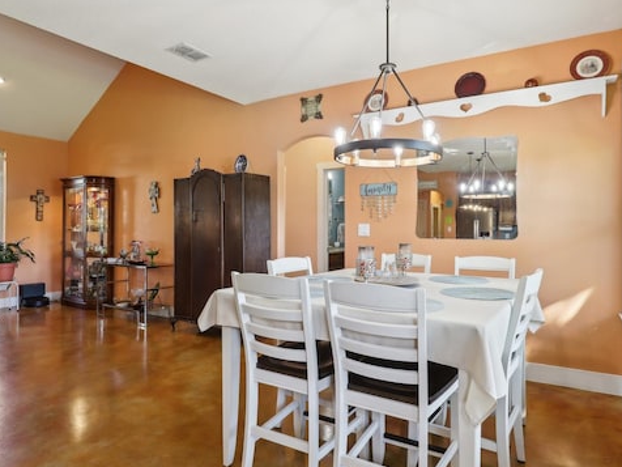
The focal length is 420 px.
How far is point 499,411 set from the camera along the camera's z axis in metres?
1.74

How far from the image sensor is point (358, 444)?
5.60 feet

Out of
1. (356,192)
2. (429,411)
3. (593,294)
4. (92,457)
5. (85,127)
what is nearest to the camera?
(429,411)

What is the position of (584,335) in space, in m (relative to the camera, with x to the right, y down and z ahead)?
(1.98, 0.74, 2.85)

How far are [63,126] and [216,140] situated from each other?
3.21m

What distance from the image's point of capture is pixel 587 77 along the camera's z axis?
2780 millimetres

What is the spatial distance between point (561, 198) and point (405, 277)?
1458mm

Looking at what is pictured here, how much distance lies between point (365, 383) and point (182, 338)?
3.25 m

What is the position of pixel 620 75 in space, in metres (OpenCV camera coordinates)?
(2.14, -1.09, 2.66)

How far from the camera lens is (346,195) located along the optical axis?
4007 millimetres

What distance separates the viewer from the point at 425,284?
2.39 m

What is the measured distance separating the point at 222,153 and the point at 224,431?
3.52m

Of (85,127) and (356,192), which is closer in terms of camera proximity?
(356,192)

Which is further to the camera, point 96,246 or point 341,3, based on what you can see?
point 96,246

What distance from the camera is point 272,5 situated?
2695 mm

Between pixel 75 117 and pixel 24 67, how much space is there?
114 centimetres

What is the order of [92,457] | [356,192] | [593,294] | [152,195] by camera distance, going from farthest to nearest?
1. [152,195]
2. [356,192]
3. [593,294]
4. [92,457]

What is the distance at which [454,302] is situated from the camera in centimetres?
185

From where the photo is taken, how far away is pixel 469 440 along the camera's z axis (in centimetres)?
148

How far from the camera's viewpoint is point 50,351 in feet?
13.7

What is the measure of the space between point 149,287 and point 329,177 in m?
2.83

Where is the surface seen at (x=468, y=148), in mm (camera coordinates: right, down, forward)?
(1304, -702, 3308)

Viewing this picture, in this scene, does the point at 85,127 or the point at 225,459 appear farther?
the point at 85,127
